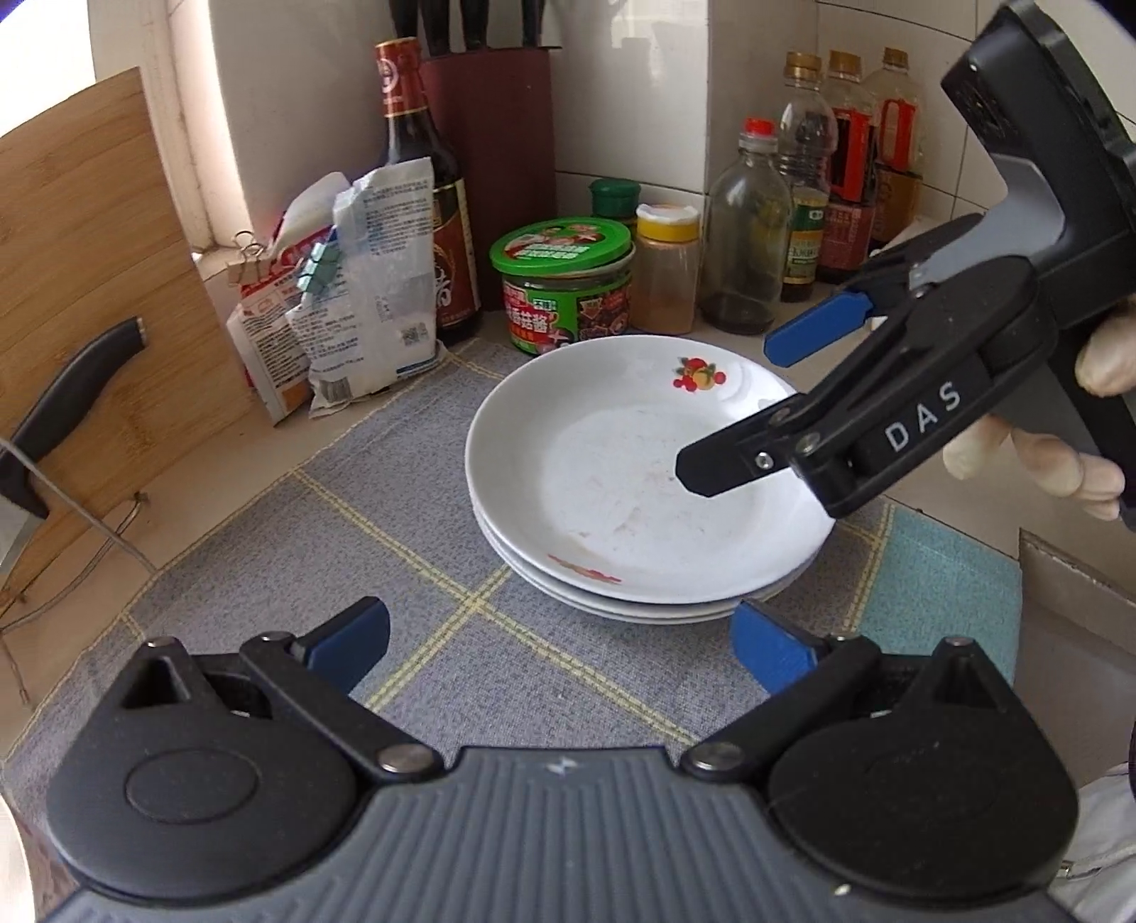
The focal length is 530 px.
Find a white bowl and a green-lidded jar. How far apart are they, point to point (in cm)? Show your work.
White bowl: pixel (574, 446), depth ≈ 28.4 cm
Green-lidded jar: pixel (566, 270), depth ≈ 32.4 cm
Gap across the image ≈ 11.7 cm
Depth gap = 32.4 - 28.4 = 4.0 cm
Straight-line distance = √(gap across the image² + depth gap²) = √(11.7² + 4.0²) = 12.4 cm
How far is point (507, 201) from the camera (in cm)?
38.6
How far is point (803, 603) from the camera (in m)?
0.227
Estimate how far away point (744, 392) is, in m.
0.286
